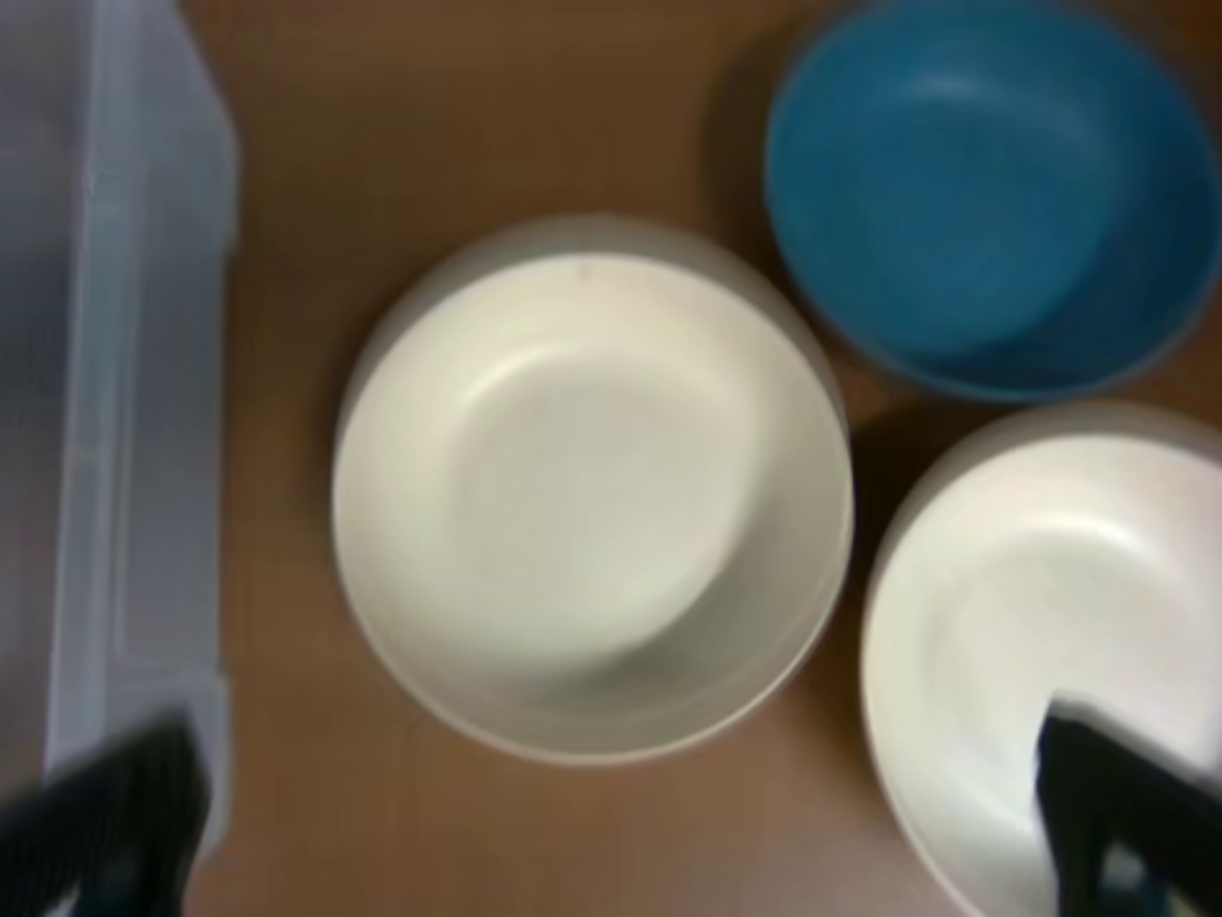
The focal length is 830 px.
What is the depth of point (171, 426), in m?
0.376
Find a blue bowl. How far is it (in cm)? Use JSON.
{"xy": [1001, 199], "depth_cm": 41.6}
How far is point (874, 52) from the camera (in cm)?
40.2
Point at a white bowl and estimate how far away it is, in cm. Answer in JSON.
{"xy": [594, 472], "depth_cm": 37.5}
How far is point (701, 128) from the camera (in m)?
0.424
